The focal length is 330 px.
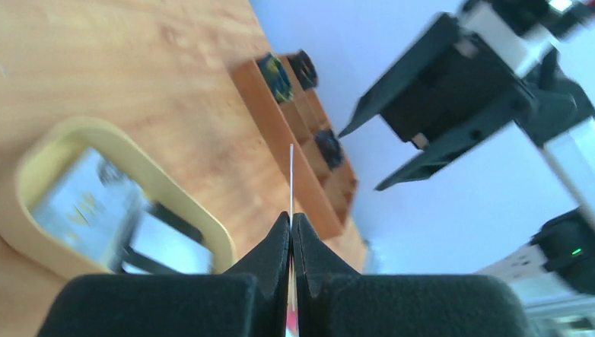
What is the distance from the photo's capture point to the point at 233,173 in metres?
0.45

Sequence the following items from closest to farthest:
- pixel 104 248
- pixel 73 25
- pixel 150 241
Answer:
pixel 104 248 → pixel 150 241 → pixel 73 25

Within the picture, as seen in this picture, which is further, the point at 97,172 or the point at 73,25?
the point at 73,25

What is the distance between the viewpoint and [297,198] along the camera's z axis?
23.50 inches

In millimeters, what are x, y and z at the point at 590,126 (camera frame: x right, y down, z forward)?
(293, -42, 328)

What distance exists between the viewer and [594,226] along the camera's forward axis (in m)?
0.39

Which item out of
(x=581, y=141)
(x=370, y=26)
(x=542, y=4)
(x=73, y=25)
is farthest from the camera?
(x=370, y=26)

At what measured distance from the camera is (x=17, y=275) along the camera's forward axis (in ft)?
0.67

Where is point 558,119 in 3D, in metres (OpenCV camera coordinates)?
(0.252, -0.048, 0.316)

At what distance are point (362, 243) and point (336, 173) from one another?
0.21m

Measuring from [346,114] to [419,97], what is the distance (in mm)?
560

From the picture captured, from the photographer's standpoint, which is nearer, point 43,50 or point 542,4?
point 542,4

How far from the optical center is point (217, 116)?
1.541 feet

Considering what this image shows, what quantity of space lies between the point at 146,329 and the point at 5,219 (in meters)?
0.23

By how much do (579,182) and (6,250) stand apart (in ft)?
1.70

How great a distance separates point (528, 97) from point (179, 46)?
41.2cm

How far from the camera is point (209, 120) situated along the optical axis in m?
0.45

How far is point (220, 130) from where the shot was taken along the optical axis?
46.4 centimetres

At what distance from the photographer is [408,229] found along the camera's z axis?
2.850 ft

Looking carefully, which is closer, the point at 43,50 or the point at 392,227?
the point at 43,50

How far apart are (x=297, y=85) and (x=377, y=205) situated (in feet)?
1.30

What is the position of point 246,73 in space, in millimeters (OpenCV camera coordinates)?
(-84, -155, 539)

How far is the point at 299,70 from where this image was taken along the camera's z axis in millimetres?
684
